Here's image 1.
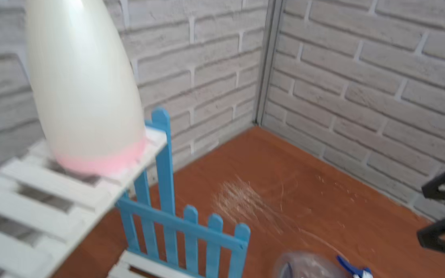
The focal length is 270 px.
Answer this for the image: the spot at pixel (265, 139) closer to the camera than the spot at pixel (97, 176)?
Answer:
Nope.
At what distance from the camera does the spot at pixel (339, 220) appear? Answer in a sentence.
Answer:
The camera is separated from the spot at pixel (339, 220) by 0.601 m.
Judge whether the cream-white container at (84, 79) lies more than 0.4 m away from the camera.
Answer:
Nope.
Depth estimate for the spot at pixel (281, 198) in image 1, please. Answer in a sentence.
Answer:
The photo places the spot at pixel (281, 198) in image 1 at a depth of 0.650 m.
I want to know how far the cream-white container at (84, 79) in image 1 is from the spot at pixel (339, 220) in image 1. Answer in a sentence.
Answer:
distance from the cream-white container at (84, 79) in image 1 to the spot at pixel (339, 220) in image 1 is roughly 0.586 m
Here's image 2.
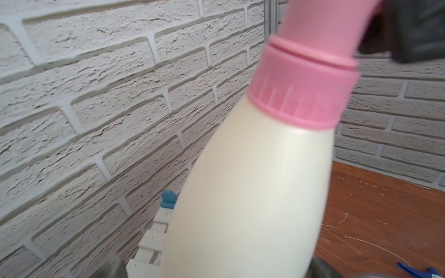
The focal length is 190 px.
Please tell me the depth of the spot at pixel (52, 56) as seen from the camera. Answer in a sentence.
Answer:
The camera sees the spot at pixel (52, 56) at a depth of 0.255 m.
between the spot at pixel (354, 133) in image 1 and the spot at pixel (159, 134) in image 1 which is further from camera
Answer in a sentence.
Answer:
In terms of distance to the camera, between the spot at pixel (354, 133) in image 1 and the spot at pixel (159, 134) in image 1 the larger belongs to the spot at pixel (354, 133) in image 1.
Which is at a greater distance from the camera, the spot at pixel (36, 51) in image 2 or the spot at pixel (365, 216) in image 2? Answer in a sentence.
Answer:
As for the spot at pixel (36, 51) in image 2 and the spot at pixel (365, 216) in image 2, the farther away is the spot at pixel (365, 216) in image 2.
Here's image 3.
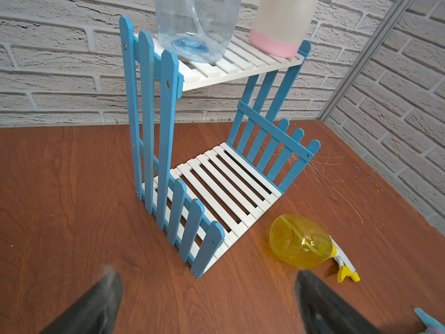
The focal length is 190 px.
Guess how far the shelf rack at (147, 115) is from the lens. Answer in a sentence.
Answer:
Along the camera's viewing axis, the shelf rack at (147, 115) is 0.227 m out.
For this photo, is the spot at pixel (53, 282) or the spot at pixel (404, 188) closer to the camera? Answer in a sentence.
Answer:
Of the spot at pixel (53, 282) and the spot at pixel (404, 188), nearest the camera position is the spot at pixel (53, 282).
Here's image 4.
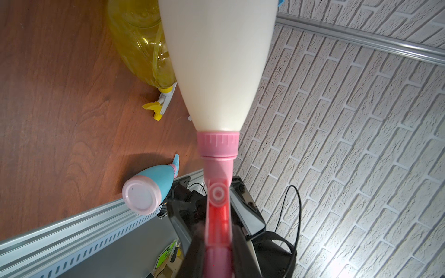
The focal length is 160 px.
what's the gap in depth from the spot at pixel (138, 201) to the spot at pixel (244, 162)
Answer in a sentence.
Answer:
The distance from the camera to the spot at pixel (244, 162) exceeds that to the spot at pixel (138, 201) by 0.453 m.
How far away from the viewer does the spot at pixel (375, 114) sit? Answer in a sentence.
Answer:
The spot at pixel (375, 114) lies at roughly 0.603 m from the camera.
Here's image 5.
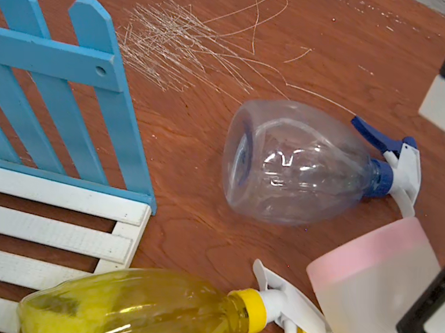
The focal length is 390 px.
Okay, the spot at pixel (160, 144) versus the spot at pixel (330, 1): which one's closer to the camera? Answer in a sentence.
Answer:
Of the spot at pixel (160, 144) and the spot at pixel (330, 1), the lower depth value goes to the spot at pixel (160, 144).
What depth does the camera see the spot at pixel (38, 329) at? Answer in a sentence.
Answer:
The range from the camera to the spot at pixel (38, 329) is 0.196 m.
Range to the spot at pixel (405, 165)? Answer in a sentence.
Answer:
From the lens, the spot at pixel (405, 165) is about 0.352 m away.
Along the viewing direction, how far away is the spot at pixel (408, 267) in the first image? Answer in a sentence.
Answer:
In camera coordinates, the spot at pixel (408, 267) in the first image has a depth of 0.506 m.
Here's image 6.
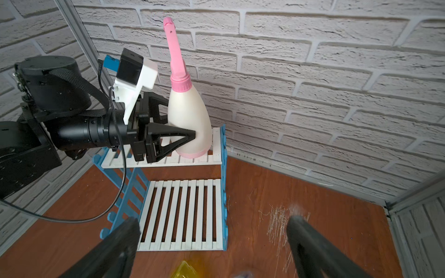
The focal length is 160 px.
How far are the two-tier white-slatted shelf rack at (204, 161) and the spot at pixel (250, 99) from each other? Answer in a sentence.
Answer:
Going straight from the two-tier white-slatted shelf rack at (204, 161) to the spot at pixel (250, 99) covers 0.269 m.
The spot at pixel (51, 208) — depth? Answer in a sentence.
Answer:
The photo places the spot at pixel (51, 208) at a depth of 0.580 m.
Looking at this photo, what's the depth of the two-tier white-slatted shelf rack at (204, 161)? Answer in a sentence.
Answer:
The depth of the two-tier white-slatted shelf rack at (204, 161) is 0.352 m.
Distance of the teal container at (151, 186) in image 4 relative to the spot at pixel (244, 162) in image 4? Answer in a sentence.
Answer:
A straight line from the spot at pixel (244, 162) in image 4 to the teal container at (151, 186) in image 4 would be 0.532 m long.
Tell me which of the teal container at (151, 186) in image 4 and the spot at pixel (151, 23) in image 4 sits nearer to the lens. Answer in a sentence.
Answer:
Depth-wise, of the teal container at (151, 186) in image 4 and the spot at pixel (151, 23) in image 4, the nearer is the spot at pixel (151, 23) in image 4.
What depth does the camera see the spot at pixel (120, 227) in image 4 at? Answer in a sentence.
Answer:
Looking through the camera, the spot at pixel (120, 227) in image 4 is about 0.409 m away.
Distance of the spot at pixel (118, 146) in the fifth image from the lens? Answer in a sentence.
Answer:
The distance from the camera to the spot at pixel (118, 146) in the fifth image is 0.292 m.
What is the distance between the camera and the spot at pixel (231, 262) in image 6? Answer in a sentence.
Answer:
The camera's distance to the spot at pixel (231, 262) in image 6 comes out to 0.458 m.
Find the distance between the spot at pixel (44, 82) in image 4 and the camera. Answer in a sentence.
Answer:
The scene depth at the spot at pixel (44, 82) in image 4 is 0.180 m.
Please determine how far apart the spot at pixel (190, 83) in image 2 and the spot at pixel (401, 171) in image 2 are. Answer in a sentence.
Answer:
The distance separating the spot at pixel (190, 83) in image 2 and the spot at pixel (401, 171) in image 2 is roughly 0.669 m.
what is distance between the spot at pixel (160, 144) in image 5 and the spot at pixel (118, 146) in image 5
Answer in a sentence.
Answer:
Measured point to point, the spot at pixel (160, 144) in image 5 and the spot at pixel (118, 146) in image 5 are 0.100 m apart.
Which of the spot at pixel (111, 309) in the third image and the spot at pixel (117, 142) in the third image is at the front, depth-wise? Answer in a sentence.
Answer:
Out of the spot at pixel (111, 309) in the third image and the spot at pixel (117, 142) in the third image, closest to the camera is the spot at pixel (111, 309) in the third image.
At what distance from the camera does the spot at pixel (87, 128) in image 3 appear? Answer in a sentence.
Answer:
In camera coordinates, the spot at pixel (87, 128) in image 3 has a depth of 0.474 m.
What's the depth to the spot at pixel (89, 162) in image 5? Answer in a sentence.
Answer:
In camera coordinates, the spot at pixel (89, 162) in image 5 has a depth of 0.318 m.
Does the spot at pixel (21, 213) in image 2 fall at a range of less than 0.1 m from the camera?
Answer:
Nope.
